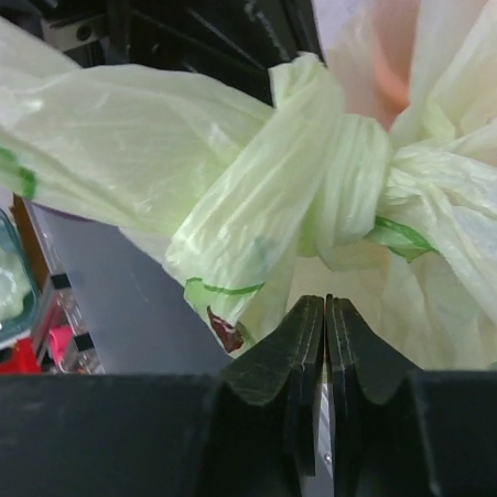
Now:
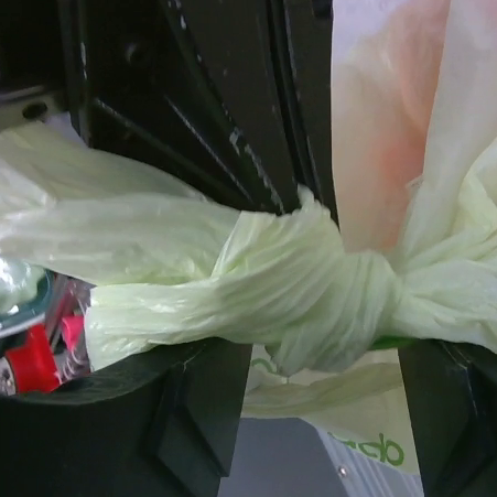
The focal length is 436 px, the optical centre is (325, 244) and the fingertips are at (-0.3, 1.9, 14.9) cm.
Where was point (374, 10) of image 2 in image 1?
[343, 13]
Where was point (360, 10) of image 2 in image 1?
[332, 14]
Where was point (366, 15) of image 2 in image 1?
[337, 18]
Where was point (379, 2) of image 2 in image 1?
[348, 7]
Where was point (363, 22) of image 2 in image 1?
[335, 24]
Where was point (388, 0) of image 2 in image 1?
[356, 3]
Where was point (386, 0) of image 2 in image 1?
[354, 4]
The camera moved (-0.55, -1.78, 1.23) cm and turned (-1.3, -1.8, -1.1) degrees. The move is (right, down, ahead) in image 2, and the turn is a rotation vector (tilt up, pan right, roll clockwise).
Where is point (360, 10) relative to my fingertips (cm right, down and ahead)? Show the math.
In image 1: (332, 14)
Lens distortion: small
Corrected for the turn = (332, 14) rotated by (1.3, 1.8, 1.1) degrees = (350, 1)
Shift in x = 350 − 360 = -10 px
Pixels from centre = 350 − 325 = 25 px
Depth = (focal length × move right − pixels from centre × move ahead) / shift = (436 × (-0.55) − 25 × 1.23) / (-10) = (-239.8 − 30.75) / (-10) = -270.55 / (-10) = 27.1 cm
Right of the camera ≈ 2.3 cm
Down from the camera ≈ -14.7 cm
From the fingertips = (right, down, depth) − fingertips = (2.3, -14.7, 27.1) − (-0.3, 1.9, 14.9) = (2.6, -16.6, 12.2) cm
Between the fingers? no
